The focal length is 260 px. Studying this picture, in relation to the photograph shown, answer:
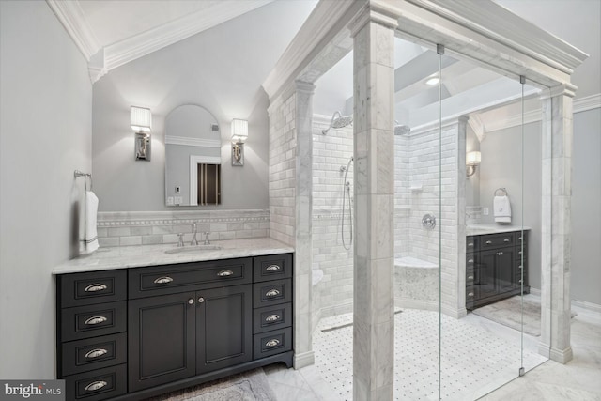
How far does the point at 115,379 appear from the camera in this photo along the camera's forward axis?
1.72 meters

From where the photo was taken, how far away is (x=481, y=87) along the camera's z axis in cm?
224

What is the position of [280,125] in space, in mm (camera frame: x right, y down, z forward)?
(-203, -756, 2623)

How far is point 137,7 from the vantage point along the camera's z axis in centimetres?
208

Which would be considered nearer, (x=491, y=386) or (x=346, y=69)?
(x=491, y=386)

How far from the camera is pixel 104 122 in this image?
2340 millimetres

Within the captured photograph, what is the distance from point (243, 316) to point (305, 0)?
3497 mm

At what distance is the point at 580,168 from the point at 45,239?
17.6ft

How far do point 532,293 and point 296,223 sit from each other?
227 cm

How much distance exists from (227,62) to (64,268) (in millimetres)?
2335

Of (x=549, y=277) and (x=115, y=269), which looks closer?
(x=115, y=269)

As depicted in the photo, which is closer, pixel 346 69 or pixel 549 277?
pixel 549 277

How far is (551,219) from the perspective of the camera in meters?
2.33

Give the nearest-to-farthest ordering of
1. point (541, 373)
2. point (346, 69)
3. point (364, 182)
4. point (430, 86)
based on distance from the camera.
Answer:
point (364, 182) → point (430, 86) → point (541, 373) → point (346, 69)

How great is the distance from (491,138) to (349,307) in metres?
2.40

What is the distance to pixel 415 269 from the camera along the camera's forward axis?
189 cm

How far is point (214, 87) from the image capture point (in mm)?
2736

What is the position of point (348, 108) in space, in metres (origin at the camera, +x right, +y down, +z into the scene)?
(0.62, -1.18, 3.35)

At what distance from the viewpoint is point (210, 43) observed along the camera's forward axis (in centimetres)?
272

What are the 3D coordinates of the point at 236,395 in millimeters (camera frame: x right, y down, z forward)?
(-466, 1414, 1887)

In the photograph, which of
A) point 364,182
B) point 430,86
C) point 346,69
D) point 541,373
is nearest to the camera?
point 364,182

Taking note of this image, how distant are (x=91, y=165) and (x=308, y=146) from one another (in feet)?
6.30

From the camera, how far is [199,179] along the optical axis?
8.72 ft
